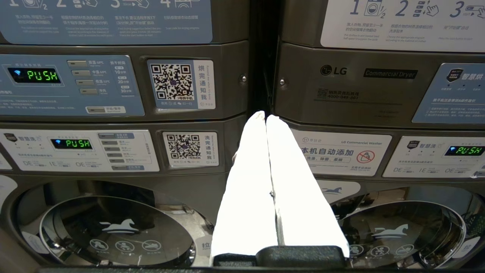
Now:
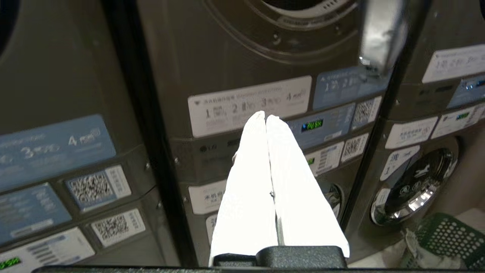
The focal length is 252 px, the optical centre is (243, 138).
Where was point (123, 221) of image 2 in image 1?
[197, 143]
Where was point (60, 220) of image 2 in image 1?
[132, 113]
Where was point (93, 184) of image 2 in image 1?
[176, 77]
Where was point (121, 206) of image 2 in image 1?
[200, 122]
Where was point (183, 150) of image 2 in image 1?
[297, 64]
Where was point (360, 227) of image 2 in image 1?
out of view
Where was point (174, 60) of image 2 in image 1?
out of view
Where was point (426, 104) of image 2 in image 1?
out of view
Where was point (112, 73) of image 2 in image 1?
out of view
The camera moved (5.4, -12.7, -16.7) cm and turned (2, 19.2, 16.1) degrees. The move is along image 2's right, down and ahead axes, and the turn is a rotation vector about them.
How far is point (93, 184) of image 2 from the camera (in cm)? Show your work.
Same point in image 1: (176, 77)
Lens distortion: small
With the camera's turn undone = (176, 77) rotated by (-2, -19.2, -16.1) degrees = (58, 114)
Shift in y = 114 - 184 = -70 px
Pixels from centre = 114 - 138 = -24 px
Depth = (focal length * move down - pixels from centre * move ahead) / shift = (252 * (-12.7) - (-24) * (-16.7)) / (-70) = (-3200.4 - 400.8) / (-70) = -3601.2 / (-70) = 51.4 cm
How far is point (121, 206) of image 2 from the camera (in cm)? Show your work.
Same point in image 1: (200, 122)
Lens distortion: small
With the camera's turn undone = (200, 122) rotated by (-2, -19.2, -16.1) degrees = (103, 156)
Shift in y = 156 - 206 = -50 px
Pixels from centre = 156 - 138 = 18 px
Depth = (focal length * move down - pixels from centre * move ahead) / shift = (252 * (-12.7) - 18 * (-16.7)) / (-50) = (-3200.4 - (-300.6)) / (-50) = -2899.8 / (-50) = 58.0 cm
